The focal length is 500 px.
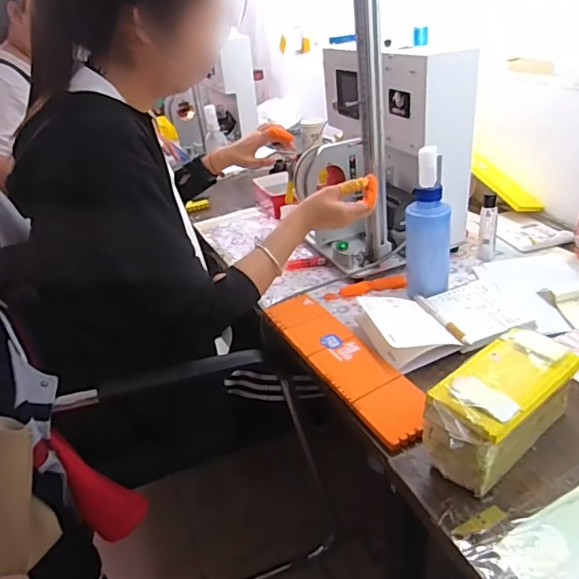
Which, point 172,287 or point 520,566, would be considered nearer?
point 520,566

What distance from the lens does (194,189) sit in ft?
3.56

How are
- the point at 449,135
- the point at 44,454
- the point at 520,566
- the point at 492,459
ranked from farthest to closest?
the point at 449,135 → the point at 44,454 → the point at 492,459 → the point at 520,566

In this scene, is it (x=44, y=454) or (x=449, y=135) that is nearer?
(x=44, y=454)

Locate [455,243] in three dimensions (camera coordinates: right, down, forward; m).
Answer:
(0.298, -0.081, 0.875)

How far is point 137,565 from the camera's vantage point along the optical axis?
1147mm

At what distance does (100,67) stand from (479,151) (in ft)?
2.43

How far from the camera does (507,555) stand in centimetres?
40.5

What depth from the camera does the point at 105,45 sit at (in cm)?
72.6

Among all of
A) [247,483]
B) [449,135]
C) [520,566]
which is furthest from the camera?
[247,483]

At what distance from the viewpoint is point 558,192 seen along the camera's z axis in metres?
0.91

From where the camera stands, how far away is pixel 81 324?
2.479 ft

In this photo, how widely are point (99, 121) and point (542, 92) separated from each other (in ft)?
2.48

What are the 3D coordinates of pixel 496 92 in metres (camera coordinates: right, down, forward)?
(0.415, -0.389, 0.981)

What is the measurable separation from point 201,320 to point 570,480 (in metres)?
0.52

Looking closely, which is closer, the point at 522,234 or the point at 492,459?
the point at 492,459

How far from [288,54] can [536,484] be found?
1739 mm

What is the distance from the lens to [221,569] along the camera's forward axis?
111.5cm

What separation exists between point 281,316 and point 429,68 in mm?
428

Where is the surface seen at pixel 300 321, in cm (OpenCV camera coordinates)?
(1.8, 5.0, 75.3)

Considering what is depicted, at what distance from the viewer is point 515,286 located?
774 millimetres

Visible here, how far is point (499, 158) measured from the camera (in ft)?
3.33

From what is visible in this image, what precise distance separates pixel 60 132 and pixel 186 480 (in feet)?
3.05
